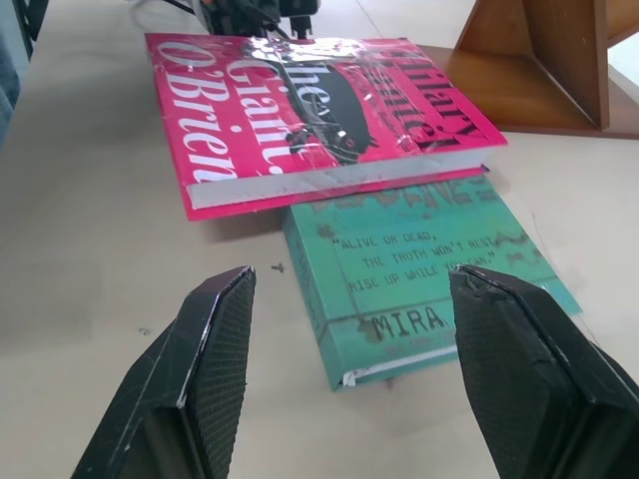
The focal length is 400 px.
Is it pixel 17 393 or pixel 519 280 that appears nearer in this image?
pixel 519 280

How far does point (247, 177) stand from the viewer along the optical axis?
22.4cm

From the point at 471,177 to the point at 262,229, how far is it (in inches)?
6.52

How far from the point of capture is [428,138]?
0.276 metres

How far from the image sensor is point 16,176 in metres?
0.266

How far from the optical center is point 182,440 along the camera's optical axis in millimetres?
60

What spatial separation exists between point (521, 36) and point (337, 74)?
337 mm

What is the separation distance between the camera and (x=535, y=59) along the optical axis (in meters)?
0.512

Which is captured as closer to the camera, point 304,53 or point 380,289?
point 380,289

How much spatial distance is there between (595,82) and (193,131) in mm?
418

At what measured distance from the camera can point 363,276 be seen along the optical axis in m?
0.229

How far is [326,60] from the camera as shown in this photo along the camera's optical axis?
0.317m

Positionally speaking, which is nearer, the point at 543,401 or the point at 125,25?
the point at 543,401

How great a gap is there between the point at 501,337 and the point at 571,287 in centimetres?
28.0

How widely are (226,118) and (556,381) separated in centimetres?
23.3

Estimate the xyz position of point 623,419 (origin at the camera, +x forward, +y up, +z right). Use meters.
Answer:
(0.055, -0.026, 0.044)

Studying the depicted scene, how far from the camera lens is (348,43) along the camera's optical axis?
0.343 m

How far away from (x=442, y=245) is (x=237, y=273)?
190mm

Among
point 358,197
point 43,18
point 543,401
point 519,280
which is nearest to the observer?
point 543,401

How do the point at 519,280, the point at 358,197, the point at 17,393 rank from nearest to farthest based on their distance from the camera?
the point at 519,280 < the point at 17,393 < the point at 358,197

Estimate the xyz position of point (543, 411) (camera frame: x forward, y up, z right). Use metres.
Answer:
(0.061, -0.027, 0.036)

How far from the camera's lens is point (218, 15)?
348mm

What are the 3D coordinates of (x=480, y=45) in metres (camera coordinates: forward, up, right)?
(0.505, 0.249, 0.214)
